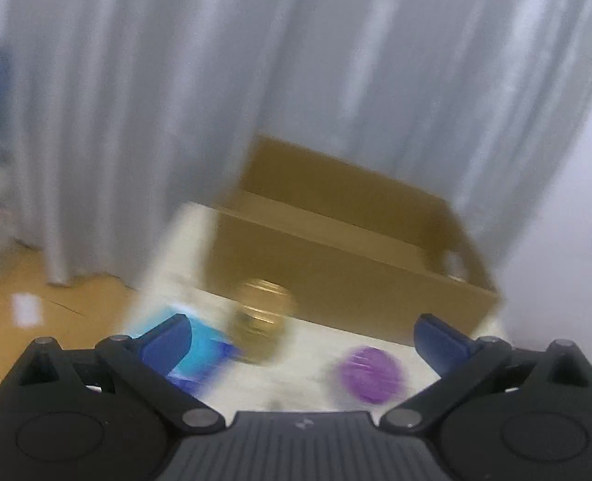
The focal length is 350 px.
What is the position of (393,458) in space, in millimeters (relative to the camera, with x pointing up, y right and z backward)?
(-37, 16, -48)

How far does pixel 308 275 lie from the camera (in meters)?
0.356

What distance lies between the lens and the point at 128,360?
0.261 ft

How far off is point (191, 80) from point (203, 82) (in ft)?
0.081

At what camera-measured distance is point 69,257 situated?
878 mm

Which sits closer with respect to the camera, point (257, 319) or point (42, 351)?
point (42, 351)

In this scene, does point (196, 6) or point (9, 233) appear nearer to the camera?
point (196, 6)

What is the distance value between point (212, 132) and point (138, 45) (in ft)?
0.852

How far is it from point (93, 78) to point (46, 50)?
158 millimetres

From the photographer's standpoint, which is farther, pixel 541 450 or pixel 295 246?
pixel 295 246

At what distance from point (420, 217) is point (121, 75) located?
694mm

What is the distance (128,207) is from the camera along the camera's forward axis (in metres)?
0.806

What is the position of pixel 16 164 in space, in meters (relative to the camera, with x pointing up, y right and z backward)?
(0.204, -0.775, -0.694)

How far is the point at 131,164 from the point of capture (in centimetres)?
73.8

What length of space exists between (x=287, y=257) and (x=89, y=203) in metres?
0.723

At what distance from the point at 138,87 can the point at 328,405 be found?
0.695 m

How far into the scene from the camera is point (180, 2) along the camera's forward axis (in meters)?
0.522

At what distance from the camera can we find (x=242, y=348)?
12.62 inches

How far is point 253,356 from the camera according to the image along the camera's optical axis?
0.326 m

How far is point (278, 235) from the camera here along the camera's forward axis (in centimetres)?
32.7

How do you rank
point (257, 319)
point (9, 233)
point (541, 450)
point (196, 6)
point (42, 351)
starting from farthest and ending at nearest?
1. point (9, 233)
2. point (196, 6)
3. point (257, 319)
4. point (42, 351)
5. point (541, 450)

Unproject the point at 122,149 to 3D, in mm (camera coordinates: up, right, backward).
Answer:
(212, -411, -716)

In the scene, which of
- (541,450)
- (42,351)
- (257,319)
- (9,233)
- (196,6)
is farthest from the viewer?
(9,233)
